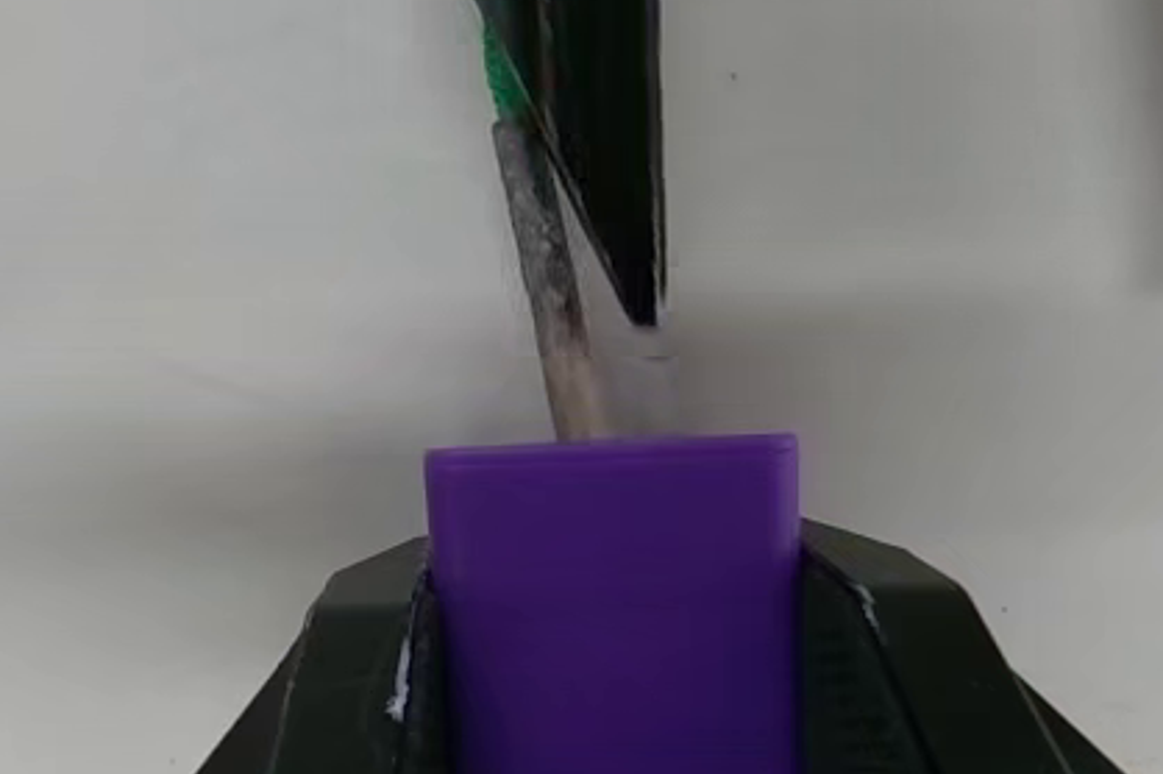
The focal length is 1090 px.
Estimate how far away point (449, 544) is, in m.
0.084
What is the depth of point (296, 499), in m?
0.108
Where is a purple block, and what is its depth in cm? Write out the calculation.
Position in the image: (616, 580)
Opposite edges: (447, 632), (794, 616)
Size in the image = √((794 - 447)² + (632 - 616)²) = 347 px
Real size ≈ 2.7 cm
Depth = focal length × real size / size in the image = 1090 × 2.7 / 347 = 8.5 cm
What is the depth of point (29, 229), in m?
0.109
